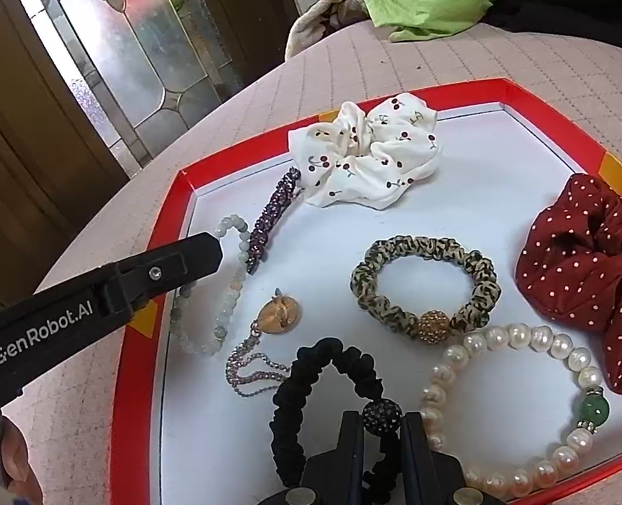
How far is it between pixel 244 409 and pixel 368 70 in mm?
380

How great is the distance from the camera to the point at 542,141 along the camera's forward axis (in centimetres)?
21.5

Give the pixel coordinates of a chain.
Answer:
(251,347)

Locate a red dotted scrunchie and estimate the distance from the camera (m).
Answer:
[606, 280], 0.098 m

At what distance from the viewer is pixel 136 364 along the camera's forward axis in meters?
0.17

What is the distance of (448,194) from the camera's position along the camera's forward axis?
0.20 m

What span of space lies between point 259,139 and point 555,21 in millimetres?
391

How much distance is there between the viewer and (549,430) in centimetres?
10.1

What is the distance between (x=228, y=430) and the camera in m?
0.15

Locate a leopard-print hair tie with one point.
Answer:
(424, 287)

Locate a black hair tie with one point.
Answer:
(314, 393)

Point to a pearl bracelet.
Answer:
[508, 411]

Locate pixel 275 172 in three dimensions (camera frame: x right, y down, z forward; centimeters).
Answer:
(-2.8, -6.0, 27.8)

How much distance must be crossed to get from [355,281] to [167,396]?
0.11 metres

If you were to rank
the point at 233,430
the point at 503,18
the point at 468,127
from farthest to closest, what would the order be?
the point at 503,18 > the point at 468,127 > the point at 233,430

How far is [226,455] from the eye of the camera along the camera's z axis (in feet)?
0.46

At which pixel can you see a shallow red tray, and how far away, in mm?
(132, 342), 174 mm

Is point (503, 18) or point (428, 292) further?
point (503, 18)

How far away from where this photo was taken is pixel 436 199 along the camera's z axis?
0.20 m

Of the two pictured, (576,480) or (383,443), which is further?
(383,443)

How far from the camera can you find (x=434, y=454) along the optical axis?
84 millimetres

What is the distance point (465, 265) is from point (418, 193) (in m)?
0.07

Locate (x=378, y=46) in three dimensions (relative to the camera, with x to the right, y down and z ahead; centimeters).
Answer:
(7.5, -27.5, 44.4)
